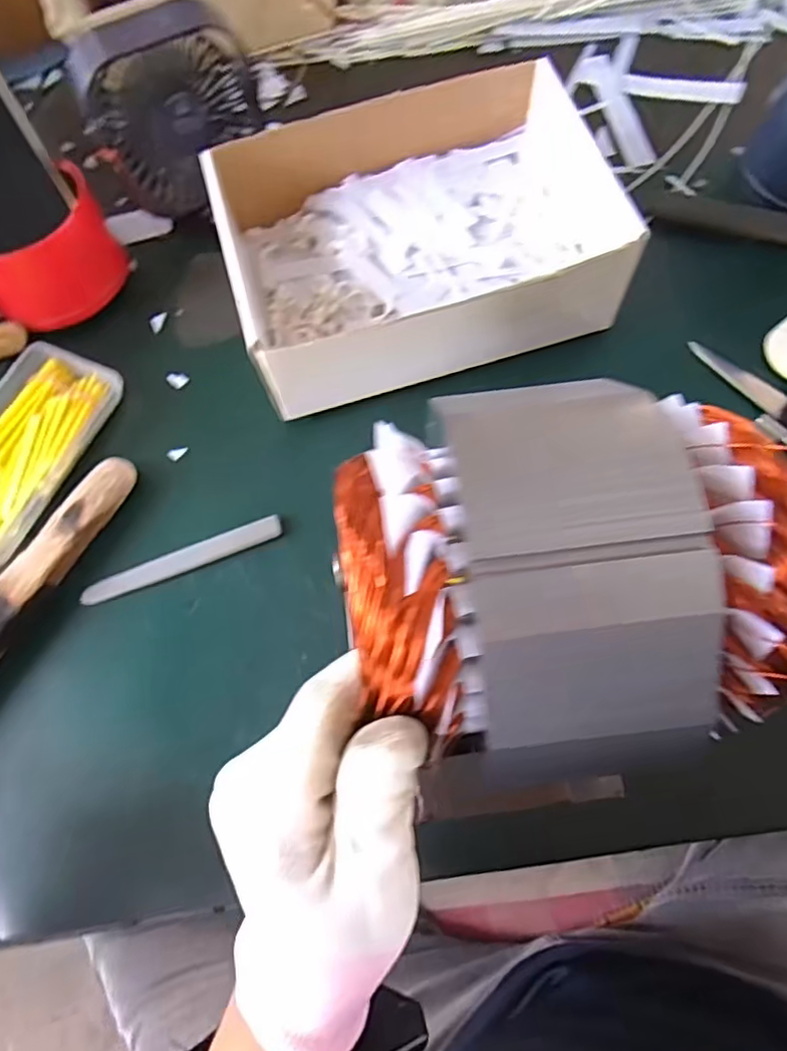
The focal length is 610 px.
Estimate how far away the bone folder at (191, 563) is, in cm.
39.4
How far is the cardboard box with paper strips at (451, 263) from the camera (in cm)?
41.0
